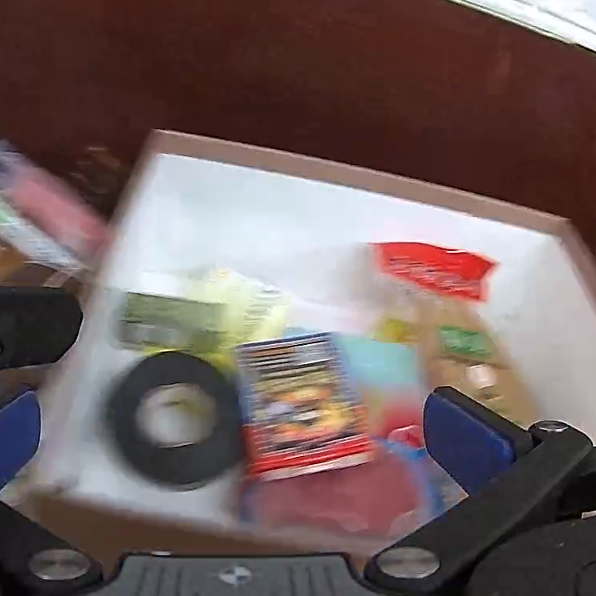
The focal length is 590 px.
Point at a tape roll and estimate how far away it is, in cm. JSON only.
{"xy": [185, 460], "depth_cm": 29.5}
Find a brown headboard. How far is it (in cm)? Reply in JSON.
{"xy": [83, 29], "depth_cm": 41.8}
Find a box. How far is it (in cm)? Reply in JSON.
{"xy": [287, 219], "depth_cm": 40.1}
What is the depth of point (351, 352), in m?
0.358
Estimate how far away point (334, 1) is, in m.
0.386
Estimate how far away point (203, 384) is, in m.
0.318
